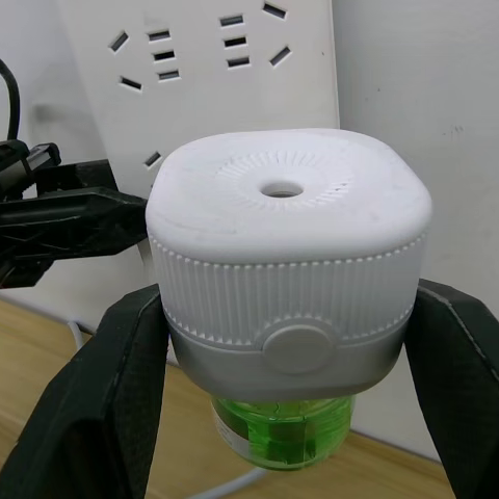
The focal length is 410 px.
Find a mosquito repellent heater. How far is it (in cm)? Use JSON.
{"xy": [289, 256], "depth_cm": 6.8}
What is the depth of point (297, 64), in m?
0.134
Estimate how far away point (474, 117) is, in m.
0.159
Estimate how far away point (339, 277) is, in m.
0.071
